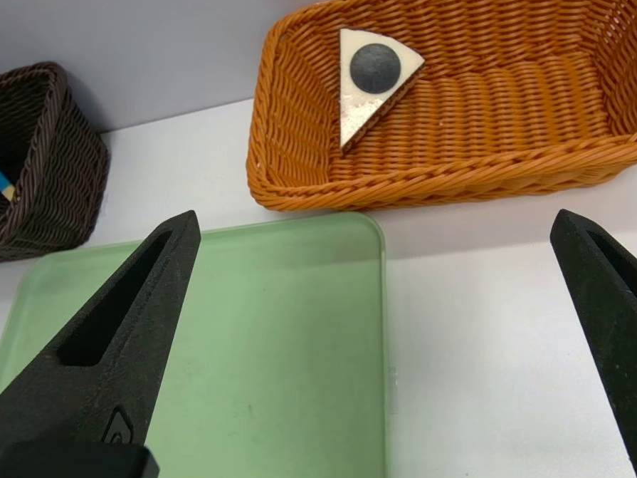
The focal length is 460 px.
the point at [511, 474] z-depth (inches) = 10.8
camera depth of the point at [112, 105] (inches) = 20.7
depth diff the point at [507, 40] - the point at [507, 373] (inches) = 3.3
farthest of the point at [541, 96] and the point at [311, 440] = point at [541, 96]
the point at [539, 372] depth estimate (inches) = 11.6
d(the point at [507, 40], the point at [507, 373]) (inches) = 10.7
